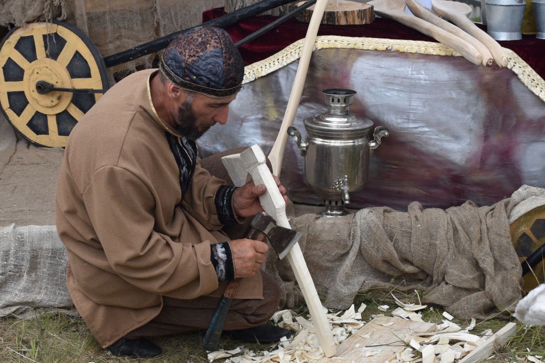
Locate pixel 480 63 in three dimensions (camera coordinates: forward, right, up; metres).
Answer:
(3.18, 0.89, 0.50)

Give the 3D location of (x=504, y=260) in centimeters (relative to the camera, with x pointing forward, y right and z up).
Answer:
(304, 96, -32)

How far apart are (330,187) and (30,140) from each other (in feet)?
6.38

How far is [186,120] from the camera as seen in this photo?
2.47 meters

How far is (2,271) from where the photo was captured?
121 inches

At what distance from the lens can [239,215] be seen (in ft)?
9.30

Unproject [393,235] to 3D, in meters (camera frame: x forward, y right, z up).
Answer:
(3.16, 0.52, -0.23)

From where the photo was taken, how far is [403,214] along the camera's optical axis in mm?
3208

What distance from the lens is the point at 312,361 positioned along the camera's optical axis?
8.79 ft

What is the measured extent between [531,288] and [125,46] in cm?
266

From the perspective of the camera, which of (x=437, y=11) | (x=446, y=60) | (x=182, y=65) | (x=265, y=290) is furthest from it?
(x=437, y=11)

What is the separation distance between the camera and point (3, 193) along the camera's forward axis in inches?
142

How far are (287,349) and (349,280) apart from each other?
0.53 m

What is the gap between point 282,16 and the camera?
3799 millimetres

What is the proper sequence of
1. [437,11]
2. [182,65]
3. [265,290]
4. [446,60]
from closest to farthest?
[182,65]
[265,290]
[446,60]
[437,11]

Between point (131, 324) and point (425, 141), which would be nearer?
point (131, 324)

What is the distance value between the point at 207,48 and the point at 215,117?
25cm

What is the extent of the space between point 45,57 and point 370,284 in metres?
2.19

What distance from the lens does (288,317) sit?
119 inches

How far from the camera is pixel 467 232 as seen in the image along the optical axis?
313 centimetres

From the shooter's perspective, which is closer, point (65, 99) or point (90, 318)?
point (90, 318)

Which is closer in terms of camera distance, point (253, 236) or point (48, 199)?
point (253, 236)

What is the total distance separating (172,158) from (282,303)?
883mm
